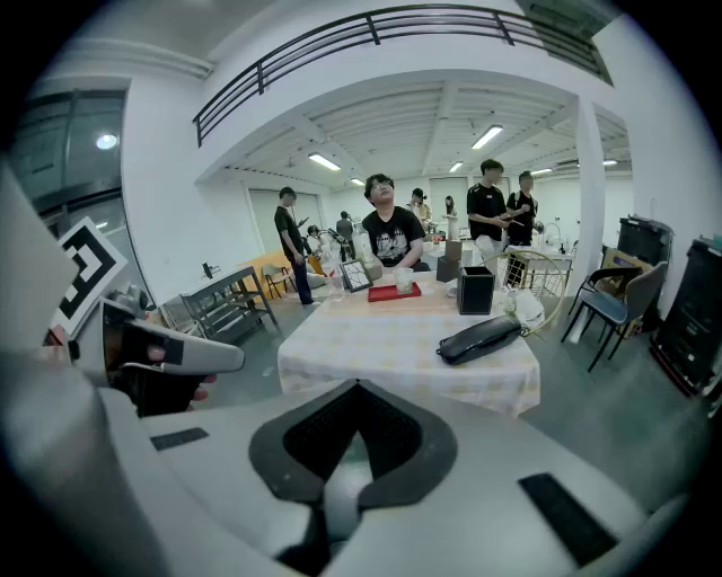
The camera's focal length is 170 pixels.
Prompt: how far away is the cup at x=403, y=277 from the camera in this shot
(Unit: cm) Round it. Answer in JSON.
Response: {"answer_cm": 57}

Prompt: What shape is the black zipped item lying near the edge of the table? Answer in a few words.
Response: Long and rounded

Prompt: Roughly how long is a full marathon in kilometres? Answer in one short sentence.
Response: A full marathon is about 42.2 kilometres long.

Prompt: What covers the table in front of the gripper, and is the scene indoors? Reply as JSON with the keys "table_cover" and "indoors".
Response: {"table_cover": "checked tablecloth", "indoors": true}

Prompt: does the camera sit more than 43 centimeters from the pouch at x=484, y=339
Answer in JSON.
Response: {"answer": false}

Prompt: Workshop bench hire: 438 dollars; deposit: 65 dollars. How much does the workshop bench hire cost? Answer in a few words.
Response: 438 dollars

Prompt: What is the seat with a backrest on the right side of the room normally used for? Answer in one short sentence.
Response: It is normally used for sitting on.

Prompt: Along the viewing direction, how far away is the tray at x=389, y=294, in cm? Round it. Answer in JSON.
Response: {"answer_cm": 63}

